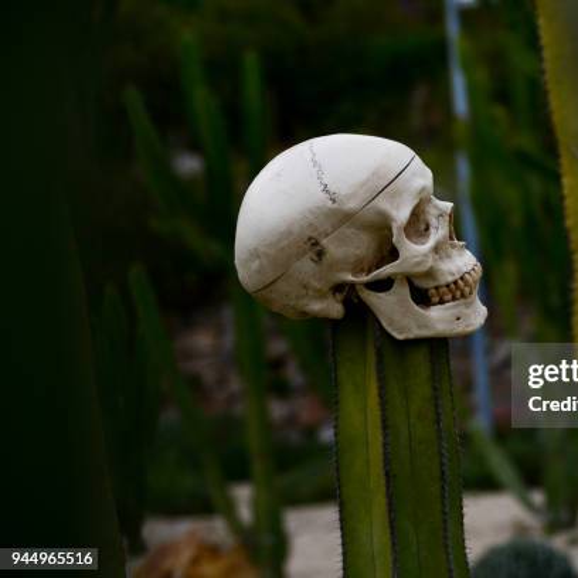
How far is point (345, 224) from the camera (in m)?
2.603
